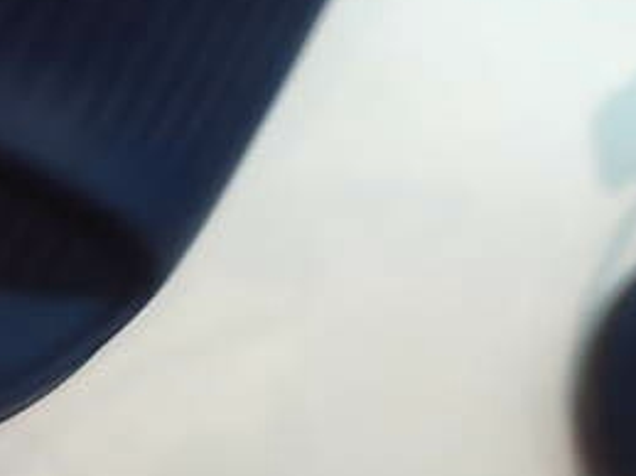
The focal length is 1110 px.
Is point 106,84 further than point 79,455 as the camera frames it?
No

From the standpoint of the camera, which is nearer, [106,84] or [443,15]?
[106,84]

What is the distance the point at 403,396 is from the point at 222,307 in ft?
0.198

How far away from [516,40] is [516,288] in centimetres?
7.2

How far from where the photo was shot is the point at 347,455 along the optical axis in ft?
0.929

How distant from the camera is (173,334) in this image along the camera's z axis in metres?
0.256

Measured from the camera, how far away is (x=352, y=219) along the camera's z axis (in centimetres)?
28.5

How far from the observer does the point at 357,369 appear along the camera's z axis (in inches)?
11.24

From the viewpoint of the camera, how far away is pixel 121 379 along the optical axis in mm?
248

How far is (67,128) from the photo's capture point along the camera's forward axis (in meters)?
0.185

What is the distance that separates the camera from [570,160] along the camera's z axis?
1.091 feet

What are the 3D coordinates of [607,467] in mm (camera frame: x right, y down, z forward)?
(88, 70, 339)

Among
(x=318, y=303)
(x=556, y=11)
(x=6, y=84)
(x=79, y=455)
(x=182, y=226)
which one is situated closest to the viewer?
(x=6, y=84)

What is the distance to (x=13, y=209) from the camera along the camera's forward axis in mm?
207

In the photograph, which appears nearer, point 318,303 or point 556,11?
point 318,303

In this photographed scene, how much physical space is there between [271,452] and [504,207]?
0.327ft

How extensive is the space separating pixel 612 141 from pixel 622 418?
0.281 ft

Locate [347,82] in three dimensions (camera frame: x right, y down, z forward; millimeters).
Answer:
(8, -40, 285)

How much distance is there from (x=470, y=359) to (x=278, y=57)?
0.128 metres

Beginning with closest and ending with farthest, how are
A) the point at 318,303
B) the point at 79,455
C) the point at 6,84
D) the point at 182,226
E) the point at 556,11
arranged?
the point at 6,84
the point at 182,226
the point at 79,455
the point at 318,303
the point at 556,11

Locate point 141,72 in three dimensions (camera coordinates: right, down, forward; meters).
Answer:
(-0.030, -0.028, 0.191)

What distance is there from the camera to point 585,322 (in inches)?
13.22

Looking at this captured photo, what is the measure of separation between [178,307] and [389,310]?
0.203 ft
